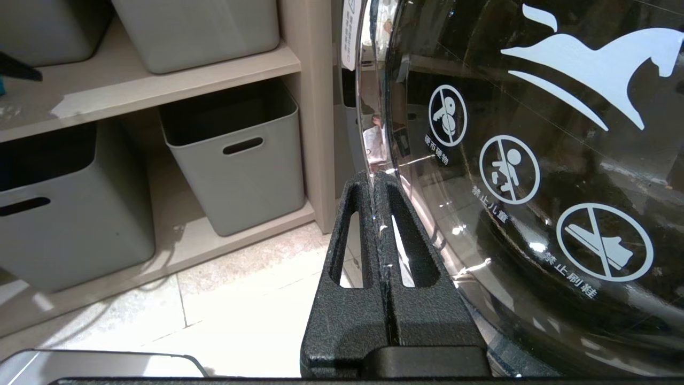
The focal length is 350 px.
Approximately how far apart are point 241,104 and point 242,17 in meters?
0.357

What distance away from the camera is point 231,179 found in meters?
0.714

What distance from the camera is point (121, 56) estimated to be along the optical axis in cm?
61.3

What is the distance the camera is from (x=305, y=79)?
607mm

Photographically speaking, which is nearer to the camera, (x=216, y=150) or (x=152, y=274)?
(x=216, y=150)

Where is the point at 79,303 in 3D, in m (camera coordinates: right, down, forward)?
(-0.569, 0.244, 0.745)

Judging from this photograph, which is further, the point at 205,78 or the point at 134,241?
the point at 134,241

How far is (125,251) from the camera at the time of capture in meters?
0.736

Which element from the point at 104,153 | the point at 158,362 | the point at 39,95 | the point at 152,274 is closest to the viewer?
the point at 158,362

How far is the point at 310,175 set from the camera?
801 millimetres

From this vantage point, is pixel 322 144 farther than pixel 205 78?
Yes

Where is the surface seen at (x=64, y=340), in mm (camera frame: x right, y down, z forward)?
(-571, 308, 708)

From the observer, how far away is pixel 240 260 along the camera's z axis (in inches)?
33.36

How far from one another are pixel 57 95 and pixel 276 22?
0.359 m

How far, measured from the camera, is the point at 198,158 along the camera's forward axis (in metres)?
0.641

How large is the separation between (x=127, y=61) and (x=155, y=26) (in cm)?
13.6

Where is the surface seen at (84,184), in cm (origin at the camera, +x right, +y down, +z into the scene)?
(-43.9, -1.2, 58.7)

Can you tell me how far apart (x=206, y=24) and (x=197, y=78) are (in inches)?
3.32

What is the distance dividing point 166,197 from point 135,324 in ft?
1.068

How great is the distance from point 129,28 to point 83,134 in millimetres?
398

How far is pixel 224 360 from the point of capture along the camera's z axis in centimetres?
68.3

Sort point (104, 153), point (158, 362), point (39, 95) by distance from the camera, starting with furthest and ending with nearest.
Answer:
point (104, 153), point (39, 95), point (158, 362)

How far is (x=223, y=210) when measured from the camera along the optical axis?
2.518 ft
